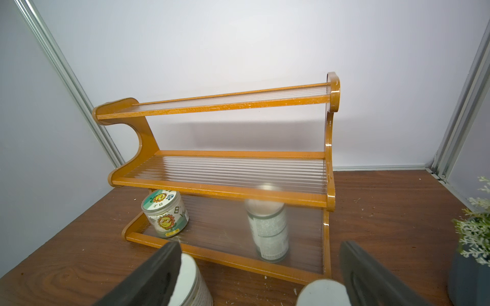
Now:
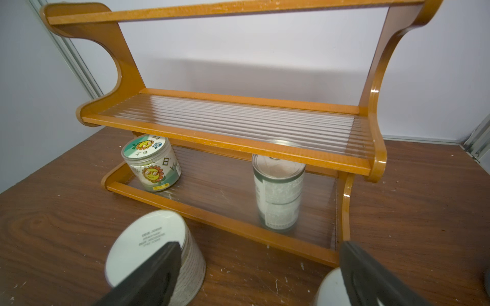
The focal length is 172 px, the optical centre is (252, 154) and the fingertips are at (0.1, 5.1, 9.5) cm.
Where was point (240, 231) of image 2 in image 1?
[240, 265]
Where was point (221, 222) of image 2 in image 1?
[225, 259]
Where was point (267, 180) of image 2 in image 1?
[256, 217]
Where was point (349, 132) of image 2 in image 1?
[315, 174]
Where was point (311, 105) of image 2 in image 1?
[289, 153]
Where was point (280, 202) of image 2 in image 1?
[269, 235]
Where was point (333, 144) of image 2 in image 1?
[303, 184]
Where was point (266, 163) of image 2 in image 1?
[255, 204]
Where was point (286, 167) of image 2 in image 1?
[270, 205]
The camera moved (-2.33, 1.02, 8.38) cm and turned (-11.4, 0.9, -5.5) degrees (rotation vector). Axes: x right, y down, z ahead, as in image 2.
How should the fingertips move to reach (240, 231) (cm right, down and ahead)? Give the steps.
Same point in image 1: (240, 265)
Lens distortion: small, but non-square pixels can throw off triangulation
Depth ≈ 28.5 cm
Right of the camera ≈ -2.1 cm
Down from the camera ≈ 12.0 cm
Offset = (right, down, depth) - fingertips = (-2.1, 12.0, 28.5) - (0.1, 5.1, 9.5) = (-2.2, 6.9, 19.0) cm
Would closing now pinch that exact spot? no
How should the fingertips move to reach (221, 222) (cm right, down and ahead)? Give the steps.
Same point in image 1: (225, 259)
Lens distortion: small
Corrected for the turn = (225, 259) rotated by (11.4, -0.9, 5.5) degrees = (217, 214)
Shift in y = 214 - 222 = -8 px, too small to triangulate
Depth ≈ 29.9 cm
Right of the camera ≈ -5.4 cm
Down from the camera ≈ 11.1 cm
Offset = (right, down, depth) - fingertips = (-5.4, 11.1, 29.9) - (0.1, 5.1, 9.5) = (-5.5, 6.0, 20.4) cm
Would closing now pinch that exact spot? no
